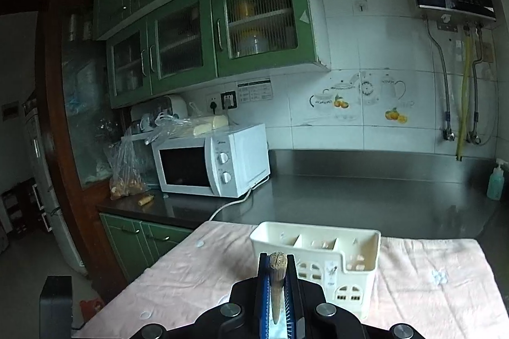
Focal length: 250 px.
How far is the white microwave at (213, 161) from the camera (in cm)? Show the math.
Physical span: about 24.9 cm
Endpoints: (207, 132), (220, 196)
Apparent span = sqrt((220 - 207)^2 + (196 - 132)^2) = 65 px
Depth = focal length * physical span / apparent span = 250 * 24.9 / 65 = 95.8 cm
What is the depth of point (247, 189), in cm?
99.3
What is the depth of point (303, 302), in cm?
8.8
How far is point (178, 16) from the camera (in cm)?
78.6
